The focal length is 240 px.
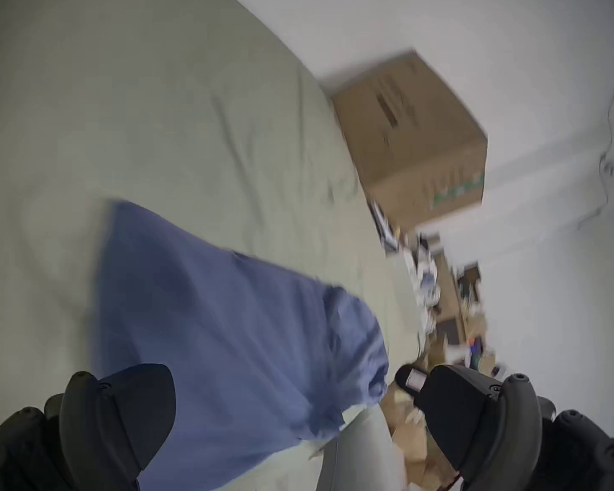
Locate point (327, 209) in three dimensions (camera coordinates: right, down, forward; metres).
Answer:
(0.040, -0.071, 0.467)

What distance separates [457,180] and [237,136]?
87.6 centimetres

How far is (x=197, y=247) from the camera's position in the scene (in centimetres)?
18.5

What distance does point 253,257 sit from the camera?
242 mm

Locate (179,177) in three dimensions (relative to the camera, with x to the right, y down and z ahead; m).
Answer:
(-0.117, -0.064, 0.196)

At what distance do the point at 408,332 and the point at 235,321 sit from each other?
0.716m

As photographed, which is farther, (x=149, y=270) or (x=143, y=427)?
(x=149, y=270)

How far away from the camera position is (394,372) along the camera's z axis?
0.536m

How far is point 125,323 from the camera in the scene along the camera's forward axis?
4.62 inches

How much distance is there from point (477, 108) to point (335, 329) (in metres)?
1.676

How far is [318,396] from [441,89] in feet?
3.515

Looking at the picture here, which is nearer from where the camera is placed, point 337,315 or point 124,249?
point 124,249

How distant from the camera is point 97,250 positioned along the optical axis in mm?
117

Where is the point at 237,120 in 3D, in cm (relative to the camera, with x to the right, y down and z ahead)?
(-9.7, -17.8, 30.3)

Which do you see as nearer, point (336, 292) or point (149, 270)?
point (149, 270)

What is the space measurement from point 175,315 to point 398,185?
0.853m

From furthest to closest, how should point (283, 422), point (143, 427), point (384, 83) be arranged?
point (384, 83)
point (283, 422)
point (143, 427)

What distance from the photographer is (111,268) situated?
0.121m

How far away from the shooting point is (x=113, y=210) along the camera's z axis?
0.134m

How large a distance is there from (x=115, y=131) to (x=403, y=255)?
80.6 centimetres

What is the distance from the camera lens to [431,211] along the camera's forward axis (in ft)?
3.438

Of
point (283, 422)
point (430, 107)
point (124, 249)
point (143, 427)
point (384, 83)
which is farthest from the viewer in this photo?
point (384, 83)

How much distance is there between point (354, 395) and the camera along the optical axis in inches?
11.27
